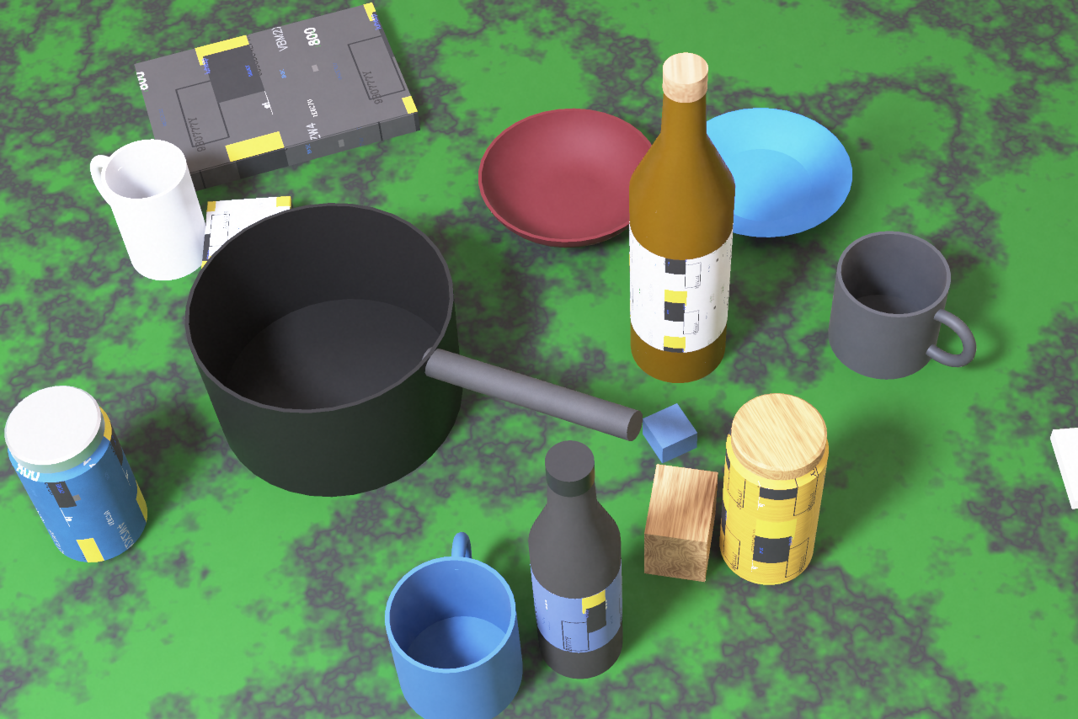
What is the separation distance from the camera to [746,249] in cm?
141.8

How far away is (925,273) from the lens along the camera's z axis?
1.33 m

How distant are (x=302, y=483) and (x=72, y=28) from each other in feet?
1.98

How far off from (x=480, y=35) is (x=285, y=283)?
0.36 metres

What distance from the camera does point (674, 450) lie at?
128.8 cm

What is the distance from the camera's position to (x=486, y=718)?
1168 mm

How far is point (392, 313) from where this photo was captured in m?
1.39

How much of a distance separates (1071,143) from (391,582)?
2.326ft

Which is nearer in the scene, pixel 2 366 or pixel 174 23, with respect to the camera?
pixel 2 366

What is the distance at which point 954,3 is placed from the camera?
158.7cm

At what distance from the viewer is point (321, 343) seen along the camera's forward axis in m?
1.38

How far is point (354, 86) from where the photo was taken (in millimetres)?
1526

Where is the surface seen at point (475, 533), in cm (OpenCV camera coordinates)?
(-4.7, 13.0, 126.4)

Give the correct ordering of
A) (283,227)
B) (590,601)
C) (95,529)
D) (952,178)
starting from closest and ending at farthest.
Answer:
(590,601) < (95,529) < (283,227) < (952,178)

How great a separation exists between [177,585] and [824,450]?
48.5 centimetres

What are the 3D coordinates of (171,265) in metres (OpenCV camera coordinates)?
(-0.307, -0.078, 1.415)

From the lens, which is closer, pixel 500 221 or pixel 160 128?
pixel 500 221
